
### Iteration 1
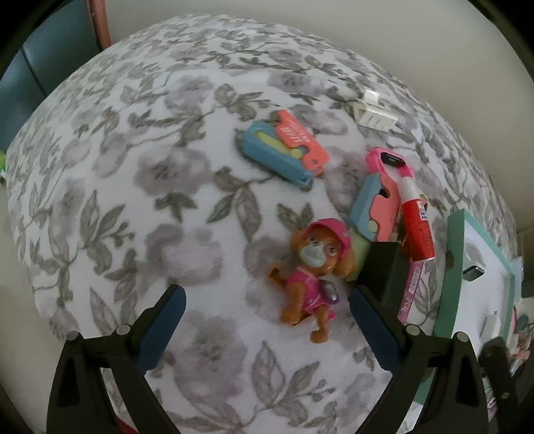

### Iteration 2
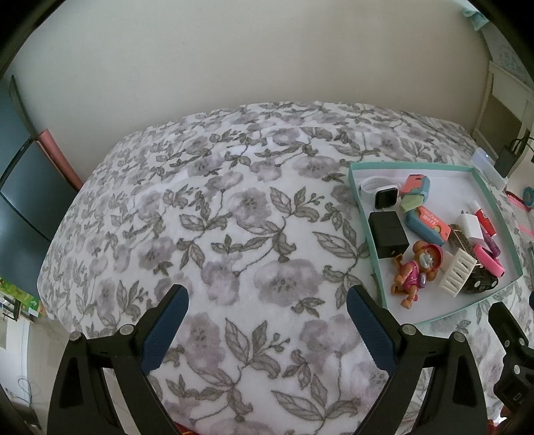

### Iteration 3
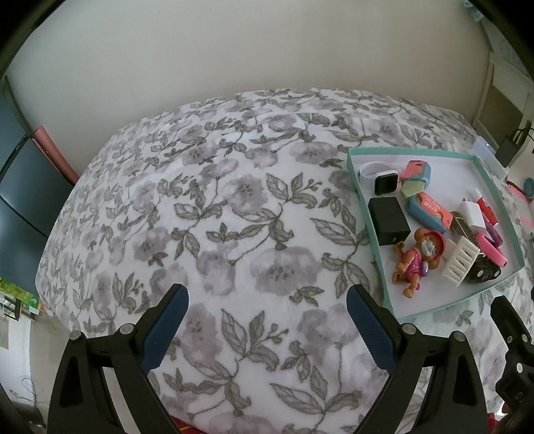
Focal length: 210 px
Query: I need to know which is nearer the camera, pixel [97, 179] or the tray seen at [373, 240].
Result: the tray seen at [373, 240]
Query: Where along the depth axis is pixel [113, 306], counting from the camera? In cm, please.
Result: 23.7 centimeters
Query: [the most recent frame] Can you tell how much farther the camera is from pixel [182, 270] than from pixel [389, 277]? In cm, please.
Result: 5.4 centimeters
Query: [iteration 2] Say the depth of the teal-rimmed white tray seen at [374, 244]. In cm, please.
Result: 20.3 centimeters
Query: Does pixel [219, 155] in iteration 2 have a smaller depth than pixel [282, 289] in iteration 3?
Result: no
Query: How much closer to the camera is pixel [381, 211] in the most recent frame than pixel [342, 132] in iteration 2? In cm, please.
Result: 14.2 centimeters
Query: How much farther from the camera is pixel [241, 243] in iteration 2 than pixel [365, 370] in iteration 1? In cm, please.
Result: 14.1 centimeters
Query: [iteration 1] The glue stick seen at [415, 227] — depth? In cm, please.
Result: 13.5 centimeters
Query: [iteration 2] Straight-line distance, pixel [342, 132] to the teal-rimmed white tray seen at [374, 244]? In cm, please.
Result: 25.2 centimeters
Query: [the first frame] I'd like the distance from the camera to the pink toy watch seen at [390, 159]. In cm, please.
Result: 18.6 centimeters
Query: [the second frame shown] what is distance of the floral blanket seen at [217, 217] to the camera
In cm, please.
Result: 30.4 centimeters
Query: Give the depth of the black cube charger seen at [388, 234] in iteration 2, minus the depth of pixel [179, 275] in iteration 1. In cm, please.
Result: 6.7 centimeters
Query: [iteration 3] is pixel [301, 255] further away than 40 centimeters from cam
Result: no
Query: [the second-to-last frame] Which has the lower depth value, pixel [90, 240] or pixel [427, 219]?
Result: pixel [427, 219]
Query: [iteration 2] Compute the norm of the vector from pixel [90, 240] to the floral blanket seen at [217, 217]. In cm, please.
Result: 34.0 centimeters
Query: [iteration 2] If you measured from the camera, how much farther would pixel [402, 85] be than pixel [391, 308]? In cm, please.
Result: 18.4 centimeters
